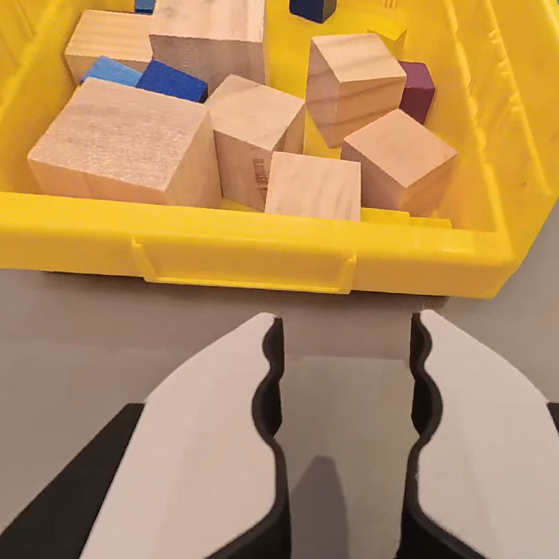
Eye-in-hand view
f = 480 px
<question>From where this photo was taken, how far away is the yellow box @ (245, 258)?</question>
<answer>about 0.182 meters</answer>
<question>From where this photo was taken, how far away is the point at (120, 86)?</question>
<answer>about 0.219 meters</answer>
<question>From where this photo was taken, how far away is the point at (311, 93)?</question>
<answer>about 0.284 meters</answer>
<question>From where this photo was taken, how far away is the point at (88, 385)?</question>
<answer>about 0.195 meters</answer>
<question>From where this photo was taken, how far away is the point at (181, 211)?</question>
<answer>about 0.182 meters</answer>
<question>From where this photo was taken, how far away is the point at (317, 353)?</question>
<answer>about 0.203 meters</answer>
